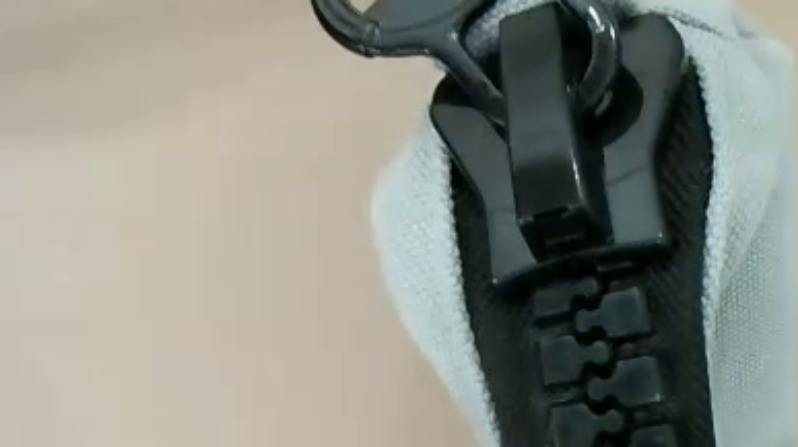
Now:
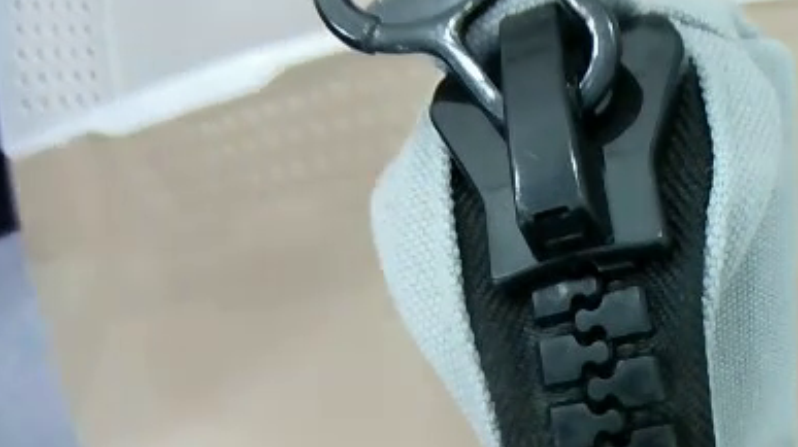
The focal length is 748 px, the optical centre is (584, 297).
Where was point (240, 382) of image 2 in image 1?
out of view
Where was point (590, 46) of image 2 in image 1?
moved
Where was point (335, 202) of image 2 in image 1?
out of view
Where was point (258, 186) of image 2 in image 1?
out of view
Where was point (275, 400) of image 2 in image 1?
out of view
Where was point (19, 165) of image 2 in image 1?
out of view
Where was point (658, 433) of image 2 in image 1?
on the gripper
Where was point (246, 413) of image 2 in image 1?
out of view
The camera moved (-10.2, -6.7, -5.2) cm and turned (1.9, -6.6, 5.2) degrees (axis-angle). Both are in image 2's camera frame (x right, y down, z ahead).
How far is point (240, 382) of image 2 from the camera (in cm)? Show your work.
In image 1: out of view, so can't triangulate
Depth by eye ≈ 35.5 cm
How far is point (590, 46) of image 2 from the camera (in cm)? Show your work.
In image 1: it moved, so can't triangulate
Depth by eye ≈ 9.1 cm
